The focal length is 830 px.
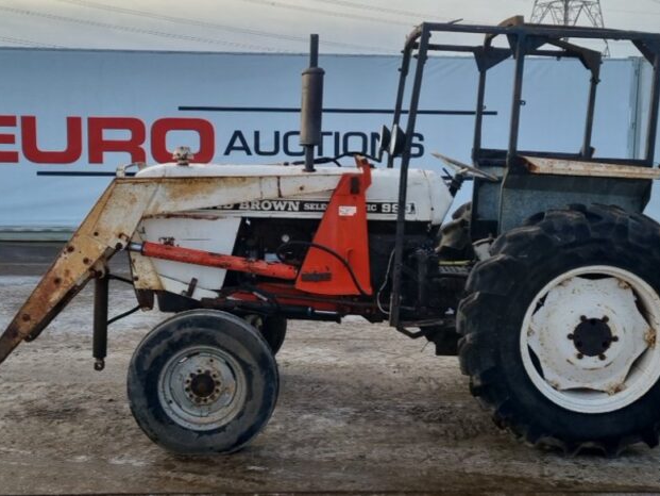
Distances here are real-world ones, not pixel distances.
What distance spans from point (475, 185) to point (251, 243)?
1547mm

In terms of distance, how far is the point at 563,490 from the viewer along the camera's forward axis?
4.08m

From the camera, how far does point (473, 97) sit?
13135mm

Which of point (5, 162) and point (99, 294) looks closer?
point (99, 294)

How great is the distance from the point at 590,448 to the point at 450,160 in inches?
79.9

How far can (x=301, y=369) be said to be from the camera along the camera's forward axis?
613 cm

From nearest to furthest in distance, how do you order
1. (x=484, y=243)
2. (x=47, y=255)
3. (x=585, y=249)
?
(x=585, y=249) → (x=484, y=243) → (x=47, y=255)

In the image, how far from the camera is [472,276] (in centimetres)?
437

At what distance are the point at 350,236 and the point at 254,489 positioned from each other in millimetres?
1588

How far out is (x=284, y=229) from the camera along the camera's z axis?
5.03m

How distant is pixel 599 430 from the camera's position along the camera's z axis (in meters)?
4.41

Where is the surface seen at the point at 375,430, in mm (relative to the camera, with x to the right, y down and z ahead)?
(269, 1073, 4862)

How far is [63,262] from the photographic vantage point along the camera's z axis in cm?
466

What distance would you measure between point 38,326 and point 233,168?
4.69 ft

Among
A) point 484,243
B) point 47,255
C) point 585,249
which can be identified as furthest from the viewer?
point 47,255

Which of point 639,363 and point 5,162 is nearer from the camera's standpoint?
point 639,363

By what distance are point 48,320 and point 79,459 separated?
82 cm

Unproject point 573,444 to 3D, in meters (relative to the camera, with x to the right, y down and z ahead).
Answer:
(1.30, 1.05, 4.42)

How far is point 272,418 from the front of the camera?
5.03m

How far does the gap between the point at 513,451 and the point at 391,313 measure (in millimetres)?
1015

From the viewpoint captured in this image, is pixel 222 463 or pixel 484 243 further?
pixel 484 243

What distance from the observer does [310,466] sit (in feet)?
14.2

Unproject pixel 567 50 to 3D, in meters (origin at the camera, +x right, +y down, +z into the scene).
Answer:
(1.57, -1.30, 5.46)
